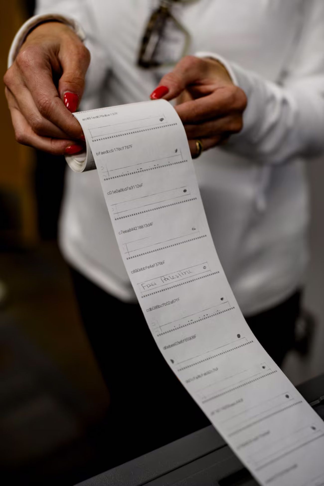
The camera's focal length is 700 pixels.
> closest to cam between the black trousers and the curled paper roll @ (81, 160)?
The curled paper roll.
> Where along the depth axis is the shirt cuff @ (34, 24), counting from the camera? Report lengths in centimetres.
Around 89.8 centimetres.
